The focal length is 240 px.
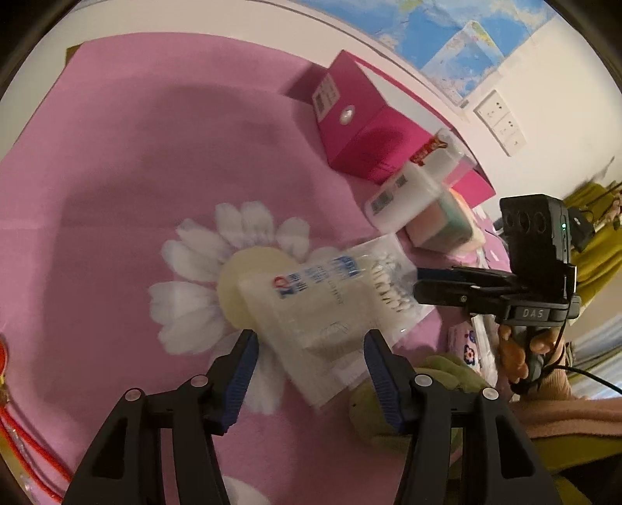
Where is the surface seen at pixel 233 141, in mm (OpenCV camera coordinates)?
(-71, -119, 185)

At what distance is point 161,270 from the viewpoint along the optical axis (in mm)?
114

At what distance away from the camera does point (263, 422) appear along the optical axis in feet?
0.349

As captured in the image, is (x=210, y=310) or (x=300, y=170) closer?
(x=210, y=310)

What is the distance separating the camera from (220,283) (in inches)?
5.10

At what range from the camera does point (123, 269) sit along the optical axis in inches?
4.02

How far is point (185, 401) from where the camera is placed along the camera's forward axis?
62 mm

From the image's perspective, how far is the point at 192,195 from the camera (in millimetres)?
143

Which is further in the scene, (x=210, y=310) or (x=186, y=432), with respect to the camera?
(x=210, y=310)

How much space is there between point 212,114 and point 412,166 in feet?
0.663

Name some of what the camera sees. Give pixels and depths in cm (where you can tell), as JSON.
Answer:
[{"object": "red cord", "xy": [24, 435]}, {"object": "white cotton-pad packet", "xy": [311, 311], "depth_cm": 14.7}, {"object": "magenta box", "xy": [361, 131], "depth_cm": 19.8}, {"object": "pink flowered cloth", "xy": [116, 187], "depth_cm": 11.5}]

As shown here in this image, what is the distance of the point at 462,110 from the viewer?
0.365 metres

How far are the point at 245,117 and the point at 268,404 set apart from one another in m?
0.261

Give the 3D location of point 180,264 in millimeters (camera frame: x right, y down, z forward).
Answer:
(-75, -4, 122)

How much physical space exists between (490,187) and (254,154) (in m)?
0.351

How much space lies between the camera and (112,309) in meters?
0.091

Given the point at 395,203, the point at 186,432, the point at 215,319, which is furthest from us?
the point at 395,203

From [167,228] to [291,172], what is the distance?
12.1cm
